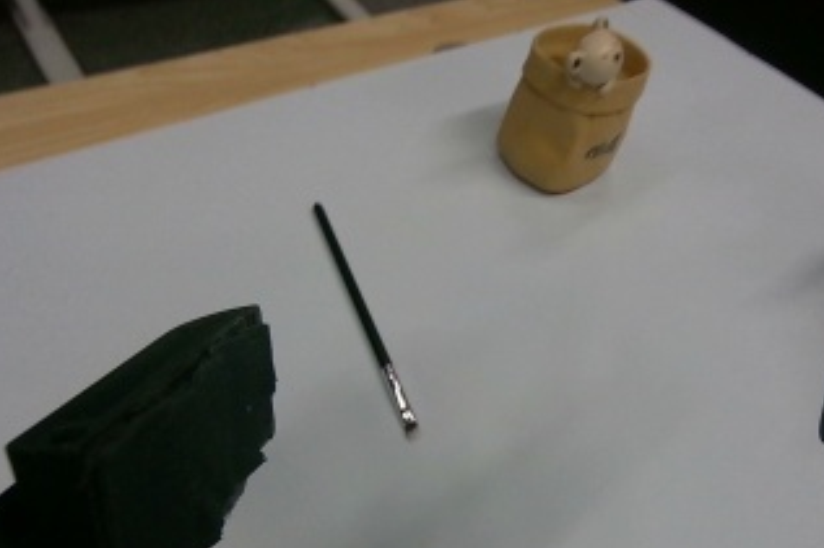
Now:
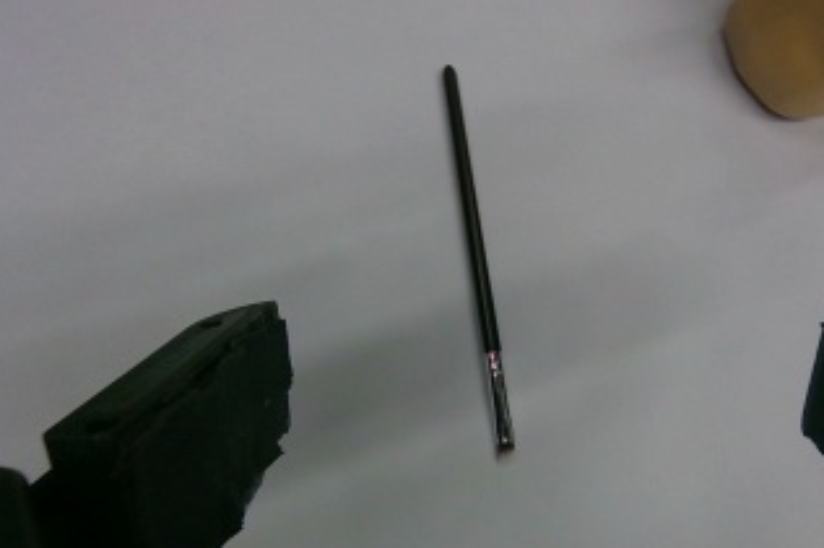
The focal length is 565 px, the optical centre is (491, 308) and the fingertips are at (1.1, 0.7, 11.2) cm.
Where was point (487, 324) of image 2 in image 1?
[377, 346]
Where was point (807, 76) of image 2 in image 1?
[552, 161]
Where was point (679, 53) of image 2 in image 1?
[472, 170]
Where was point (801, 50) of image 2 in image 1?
[543, 147]
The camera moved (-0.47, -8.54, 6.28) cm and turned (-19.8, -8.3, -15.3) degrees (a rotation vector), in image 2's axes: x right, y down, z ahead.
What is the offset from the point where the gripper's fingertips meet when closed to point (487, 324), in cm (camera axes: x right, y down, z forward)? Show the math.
Same point in image 1: (377, 346)
Lens distortion: small
Without the rotation = (377, 346) rotated by (19.8, 8.3, 15.3) degrees = (478, 128)
Disparity in y = 128 - 324 = -196 px
Pixels from centre = 128 - 308 = -180 px
Depth = (focal length * move down - pixels from centre * move ahead) / disparity = (565 * (-8.54) - (-180) * 6.28) / (-196) = (-4825.1 - (-1130.4)) / (-196) = -3694.7 / (-196) = 18.9 cm
Right of the camera = (x - centre x) * depth / focal length = (487 - 491) * 18.9 / 565 = -0.1 cm
Down from the camera = (y - centre y) * depth / focal length = (324 - 308) * 18.9 / 565 = 0.5 cm
From the fingertips = (right, down, depth) - fingertips = (-0.1, 0.5, 18.9) - (1.1, 0.7, 11.2) = (-1.2, -0.2, 7.7) cm
Between the fingers? no
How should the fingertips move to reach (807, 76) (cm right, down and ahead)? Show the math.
Same point in image 1: (552, 161)
Lens distortion: small
Without the rotation = (552, 161) rotated by (19.8, 8.3, 15.3) degrees = (729, -46)
Disparity in y = -46 - 76 = -122 px
Pixels from centre = -46 - 308 = -354 px
Depth = (focal length * move down - pixels from centre * move ahead) / disparity = (565 * (-8.54) - (-354) * 6.28) / (-122) = (-4825.1 - (-2223.12)) / (-122) = -2601.98 / (-122) = 21.3 cm
Right of the camera ~ 12.0 cm
Down from the camera ~ -8.9 cm
From the fingertips = (right, down, depth) - fingertips = (12.0, -8.9, 21.3) - (1.1, 0.7, 11.2) = (10.9, -9.6, 10.1) cm
Between the fingers? no
